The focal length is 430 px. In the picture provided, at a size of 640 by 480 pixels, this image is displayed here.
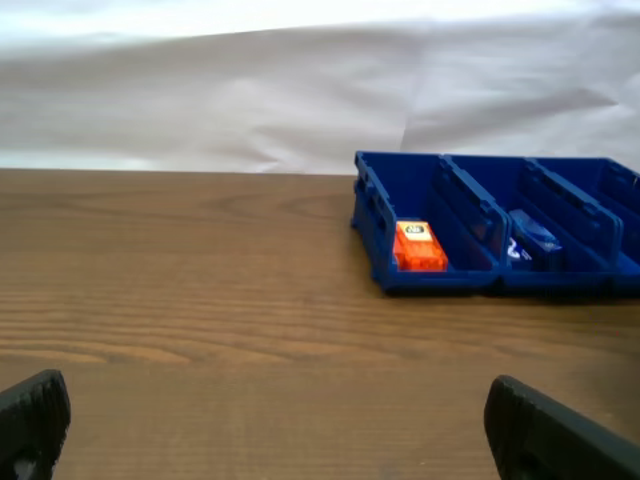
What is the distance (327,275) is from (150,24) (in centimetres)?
37.2

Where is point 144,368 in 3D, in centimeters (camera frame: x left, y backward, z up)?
(12.9, -30.5, -9.5)

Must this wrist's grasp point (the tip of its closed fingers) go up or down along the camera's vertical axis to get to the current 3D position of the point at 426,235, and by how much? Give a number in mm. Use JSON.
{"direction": "up", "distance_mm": 40}

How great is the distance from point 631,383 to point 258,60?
49.5 centimetres

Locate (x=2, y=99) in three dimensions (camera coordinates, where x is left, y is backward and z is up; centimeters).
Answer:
(41.6, -51.7, 18.5)

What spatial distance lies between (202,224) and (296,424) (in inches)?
10.83

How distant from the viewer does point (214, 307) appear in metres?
0.370

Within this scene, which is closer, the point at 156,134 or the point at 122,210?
the point at 122,210

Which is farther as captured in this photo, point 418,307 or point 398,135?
point 398,135

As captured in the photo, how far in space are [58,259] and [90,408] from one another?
0.195 metres

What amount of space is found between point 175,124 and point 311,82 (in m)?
0.191

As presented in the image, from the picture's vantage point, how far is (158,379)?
298mm

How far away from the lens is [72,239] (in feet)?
1.431

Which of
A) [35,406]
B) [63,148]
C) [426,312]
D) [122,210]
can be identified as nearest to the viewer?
[35,406]

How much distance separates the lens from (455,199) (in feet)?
1.512

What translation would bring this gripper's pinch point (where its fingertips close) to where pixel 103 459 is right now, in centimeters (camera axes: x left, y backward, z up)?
(11.8, -14.8, -9.6)

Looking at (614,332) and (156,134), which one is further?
(156,134)

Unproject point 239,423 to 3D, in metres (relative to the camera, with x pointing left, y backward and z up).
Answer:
(0.053, -0.278, -0.120)

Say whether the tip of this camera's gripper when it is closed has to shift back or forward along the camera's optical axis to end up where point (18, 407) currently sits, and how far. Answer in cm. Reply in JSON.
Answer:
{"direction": "back", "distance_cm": 1.9}

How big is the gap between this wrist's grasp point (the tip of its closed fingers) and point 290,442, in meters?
0.199

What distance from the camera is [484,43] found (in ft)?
1.861

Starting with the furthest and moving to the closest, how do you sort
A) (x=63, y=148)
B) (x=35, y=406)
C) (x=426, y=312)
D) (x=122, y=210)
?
(x=63, y=148) > (x=122, y=210) > (x=426, y=312) > (x=35, y=406)

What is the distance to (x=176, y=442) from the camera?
0.855ft

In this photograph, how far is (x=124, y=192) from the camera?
1.768 feet

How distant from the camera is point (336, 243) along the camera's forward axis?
48.0cm

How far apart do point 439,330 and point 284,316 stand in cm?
13.1

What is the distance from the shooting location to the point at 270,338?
347mm
